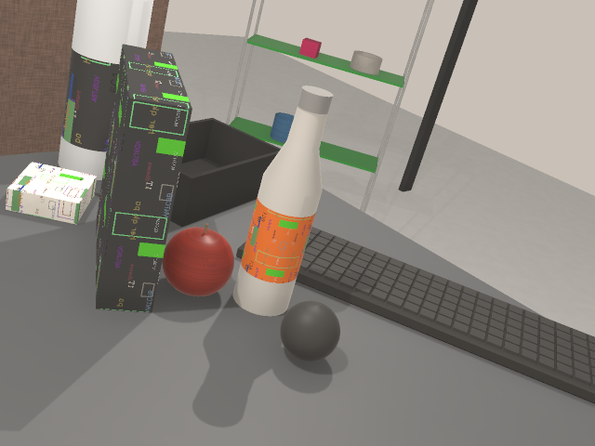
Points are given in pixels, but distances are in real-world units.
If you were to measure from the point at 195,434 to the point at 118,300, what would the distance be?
169mm

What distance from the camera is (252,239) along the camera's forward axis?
678 millimetres

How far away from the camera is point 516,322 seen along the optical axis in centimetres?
79.0

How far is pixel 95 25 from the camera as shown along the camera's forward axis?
80.4 centimetres

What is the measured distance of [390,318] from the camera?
0.75 m

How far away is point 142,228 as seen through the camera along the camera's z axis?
610 millimetres

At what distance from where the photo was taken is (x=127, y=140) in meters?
0.57

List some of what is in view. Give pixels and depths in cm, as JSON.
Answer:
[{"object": "box", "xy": [139, 178], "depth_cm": 58.8}, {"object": "bottle", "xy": [284, 212], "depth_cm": 65.1}]

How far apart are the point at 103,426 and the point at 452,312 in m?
0.42

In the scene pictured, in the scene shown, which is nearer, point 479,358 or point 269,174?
point 269,174

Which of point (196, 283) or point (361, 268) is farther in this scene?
point (361, 268)

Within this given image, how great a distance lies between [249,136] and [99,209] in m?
0.31

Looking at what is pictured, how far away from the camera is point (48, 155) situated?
0.92 metres

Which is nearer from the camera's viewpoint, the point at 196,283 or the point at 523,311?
the point at 196,283

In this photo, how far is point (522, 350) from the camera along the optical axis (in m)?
0.73

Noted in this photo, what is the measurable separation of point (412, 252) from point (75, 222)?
1.448ft

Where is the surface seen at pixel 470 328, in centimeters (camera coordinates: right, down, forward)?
(19.2, 11.7, 75.7)

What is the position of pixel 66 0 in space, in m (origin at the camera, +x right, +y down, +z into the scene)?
(-0.376, -0.362, 1.114)
